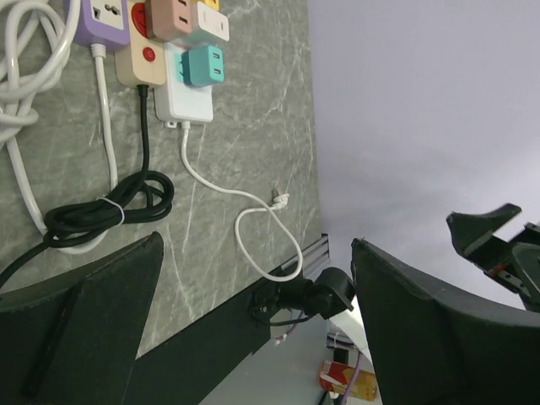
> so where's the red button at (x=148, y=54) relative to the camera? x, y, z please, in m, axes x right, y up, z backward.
(-0.133, 0.167, -0.363)
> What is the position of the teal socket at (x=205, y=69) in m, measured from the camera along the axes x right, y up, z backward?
(-0.074, 0.159, -0.387)
